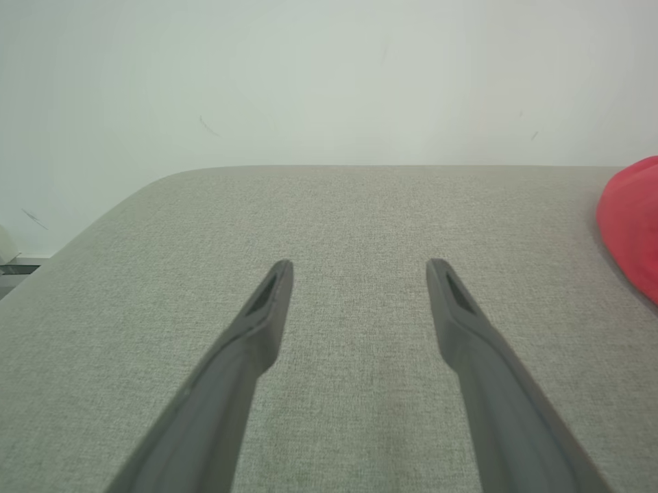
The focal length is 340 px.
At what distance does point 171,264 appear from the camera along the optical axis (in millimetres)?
288

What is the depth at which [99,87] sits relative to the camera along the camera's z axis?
2.000 feet

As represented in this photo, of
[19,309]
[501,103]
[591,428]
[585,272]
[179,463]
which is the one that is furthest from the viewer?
[501,103]

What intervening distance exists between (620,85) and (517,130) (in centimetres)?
17.2

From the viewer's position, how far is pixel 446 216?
0.997 feet

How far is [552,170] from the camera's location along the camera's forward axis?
40.4 centimetres

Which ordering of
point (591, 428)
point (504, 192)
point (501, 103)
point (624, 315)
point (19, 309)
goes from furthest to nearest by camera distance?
point (501, 103)
point (504, 192)
point (19, 309)
point (624, 315)
point (591, 428)

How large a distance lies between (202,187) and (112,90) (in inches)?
14.05

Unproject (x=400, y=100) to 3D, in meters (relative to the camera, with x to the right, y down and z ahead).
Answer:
(0.122, -0.248, 0.560)

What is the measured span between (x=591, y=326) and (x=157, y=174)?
0.732m

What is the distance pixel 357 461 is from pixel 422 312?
98 mm

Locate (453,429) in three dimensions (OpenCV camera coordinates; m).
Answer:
(0.063, 0.094, 0.159)

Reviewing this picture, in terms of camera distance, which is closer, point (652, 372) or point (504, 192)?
point (652, 372)

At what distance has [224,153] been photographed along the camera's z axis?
647 millimetres

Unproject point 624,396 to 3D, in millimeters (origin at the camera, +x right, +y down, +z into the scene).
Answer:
(160, 81, 158)

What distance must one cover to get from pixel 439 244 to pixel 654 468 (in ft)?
0.603

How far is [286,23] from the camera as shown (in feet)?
1.723

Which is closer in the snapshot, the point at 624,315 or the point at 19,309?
the point at 624,315

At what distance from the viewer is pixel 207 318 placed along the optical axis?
23.2 cm

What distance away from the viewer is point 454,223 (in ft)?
0.959

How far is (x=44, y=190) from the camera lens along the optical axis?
2.408 ft

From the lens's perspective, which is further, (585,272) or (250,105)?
(250,105)

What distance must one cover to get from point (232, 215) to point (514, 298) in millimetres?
269
